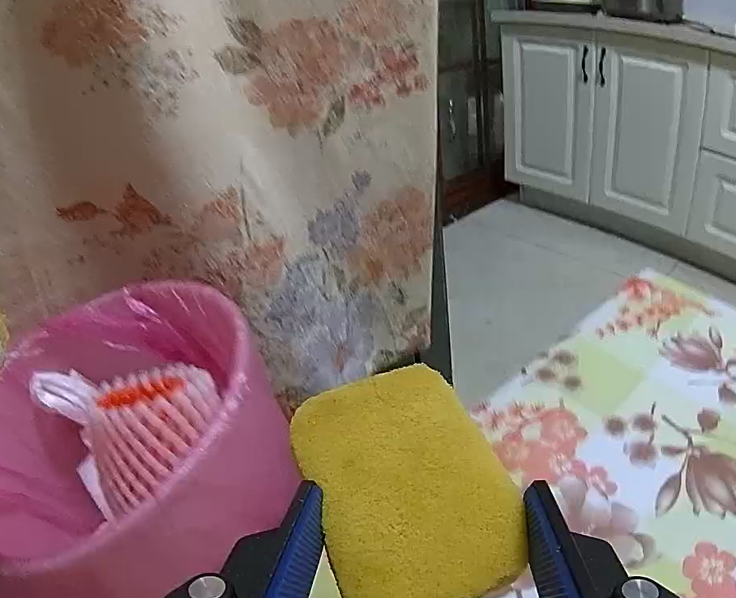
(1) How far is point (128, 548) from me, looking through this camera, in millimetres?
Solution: ~176mm.
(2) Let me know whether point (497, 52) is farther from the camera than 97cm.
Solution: Yes.
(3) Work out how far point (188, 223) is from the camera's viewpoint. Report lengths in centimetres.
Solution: ~36.9cm.
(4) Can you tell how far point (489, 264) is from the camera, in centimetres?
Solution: ~160.9cm.
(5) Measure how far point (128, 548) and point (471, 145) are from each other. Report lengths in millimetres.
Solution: ~2060mm.
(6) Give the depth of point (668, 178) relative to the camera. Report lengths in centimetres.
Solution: ~137.0cm.
